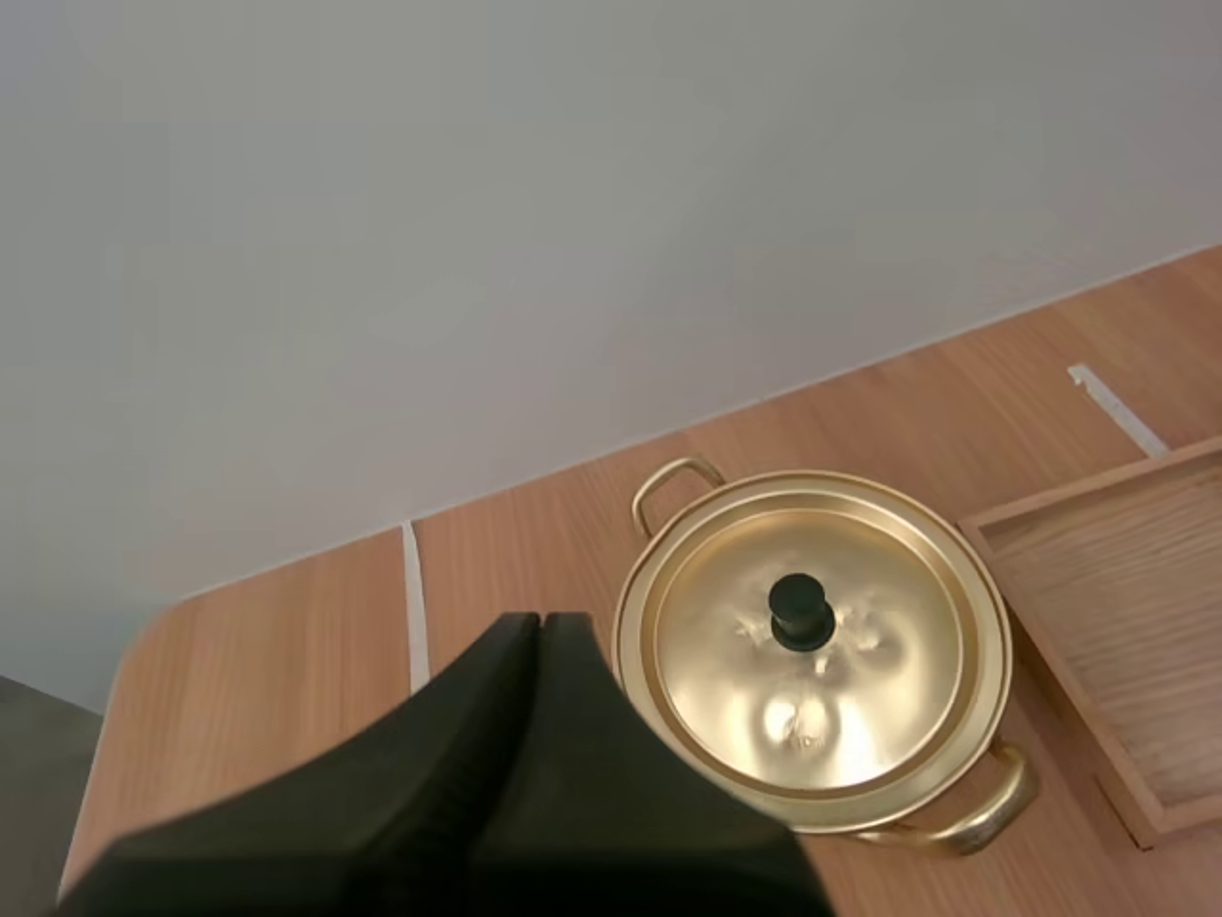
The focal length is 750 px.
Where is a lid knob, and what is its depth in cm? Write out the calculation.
Pixel: (804, 619)
Endpoints: (787, 575), (811, 647)
Size in pixels = sqrt((811 - 787)**2 + (647 - 575)**2) = 76 px
Physical size ~ 3.3 cm
Depth = focal length * physical size / size in pixels = 750 * 3.3 / 76 = 32.6 cm
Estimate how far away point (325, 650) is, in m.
0.476
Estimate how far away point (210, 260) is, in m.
0.353
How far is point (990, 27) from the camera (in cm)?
35.4
